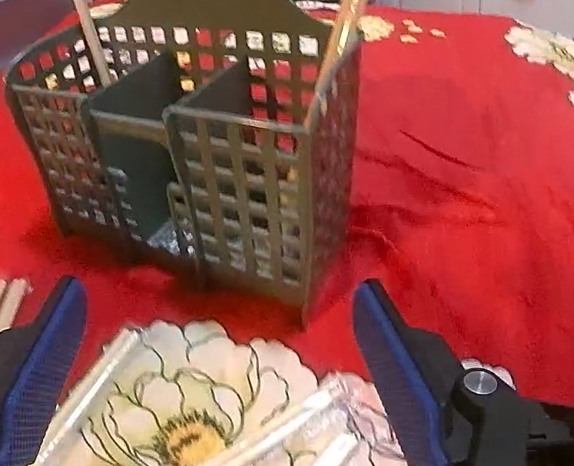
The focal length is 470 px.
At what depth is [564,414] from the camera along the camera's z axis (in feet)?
0.252

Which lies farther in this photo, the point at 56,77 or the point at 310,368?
the point at 56,77

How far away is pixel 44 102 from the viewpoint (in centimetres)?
20.9

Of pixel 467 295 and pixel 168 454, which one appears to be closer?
pixel 168 454

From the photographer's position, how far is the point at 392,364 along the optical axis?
9.4cm

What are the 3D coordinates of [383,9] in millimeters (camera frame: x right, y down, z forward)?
(134, -284, 557)

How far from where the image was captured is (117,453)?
17.2cm

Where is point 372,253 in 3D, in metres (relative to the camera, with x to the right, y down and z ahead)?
(0.047, 0.012, 0.256)

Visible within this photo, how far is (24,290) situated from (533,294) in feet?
0.903

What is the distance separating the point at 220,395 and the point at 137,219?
0.340 feet

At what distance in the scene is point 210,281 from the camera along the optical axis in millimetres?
245

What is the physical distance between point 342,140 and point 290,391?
0.112 m

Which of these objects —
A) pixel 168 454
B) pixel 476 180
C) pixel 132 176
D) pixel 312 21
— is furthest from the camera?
pixel 476 180

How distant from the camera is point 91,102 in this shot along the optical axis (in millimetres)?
198

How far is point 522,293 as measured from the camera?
22.2 cm

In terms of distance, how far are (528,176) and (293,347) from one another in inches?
7.67

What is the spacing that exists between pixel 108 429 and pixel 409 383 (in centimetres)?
14.5

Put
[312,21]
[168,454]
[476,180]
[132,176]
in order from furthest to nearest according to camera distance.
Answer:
[476,180]
[132,176]
[312,21]
[168,454]

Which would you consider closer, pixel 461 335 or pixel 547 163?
pixel 461 335

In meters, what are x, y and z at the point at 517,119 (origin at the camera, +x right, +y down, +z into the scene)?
(0.193, -0.086, 0.350)

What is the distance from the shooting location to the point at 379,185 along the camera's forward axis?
0.291 metres

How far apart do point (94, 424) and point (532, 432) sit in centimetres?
17.2

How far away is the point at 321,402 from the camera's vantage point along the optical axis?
0.195 m
